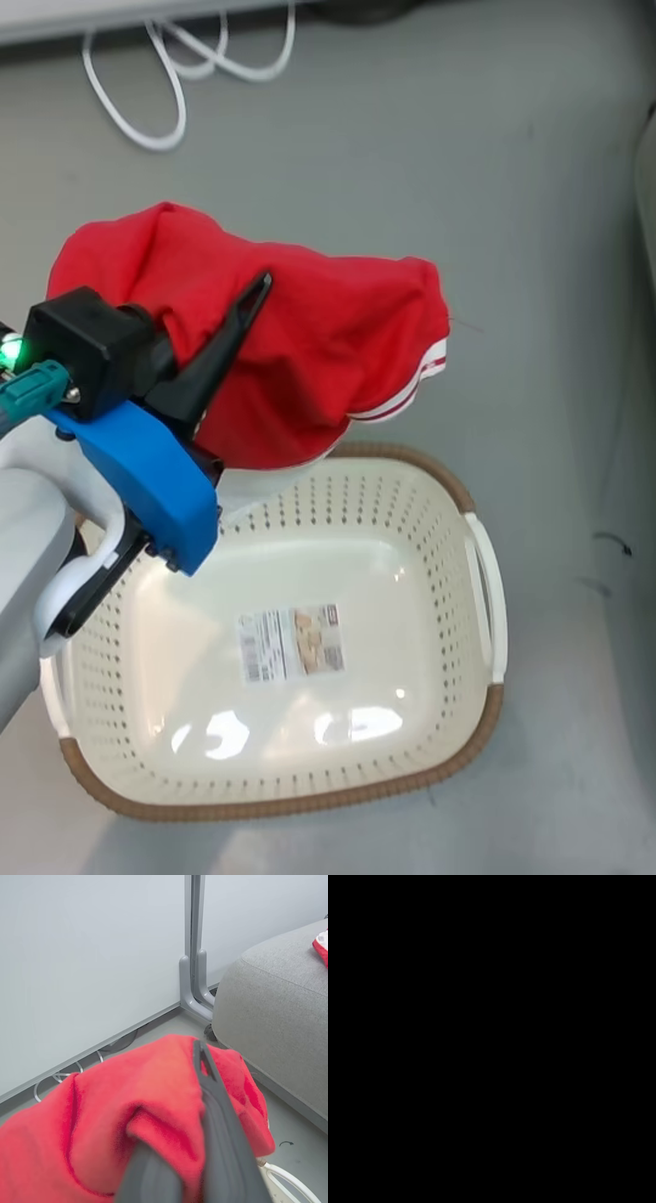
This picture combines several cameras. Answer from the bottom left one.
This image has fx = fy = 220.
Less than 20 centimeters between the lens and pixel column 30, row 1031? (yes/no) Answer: no
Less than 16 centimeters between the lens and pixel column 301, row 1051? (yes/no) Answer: no
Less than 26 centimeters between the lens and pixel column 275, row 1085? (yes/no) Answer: no
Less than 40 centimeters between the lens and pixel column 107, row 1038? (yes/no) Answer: no
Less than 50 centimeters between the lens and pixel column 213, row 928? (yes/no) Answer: no
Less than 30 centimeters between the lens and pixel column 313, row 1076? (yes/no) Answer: no
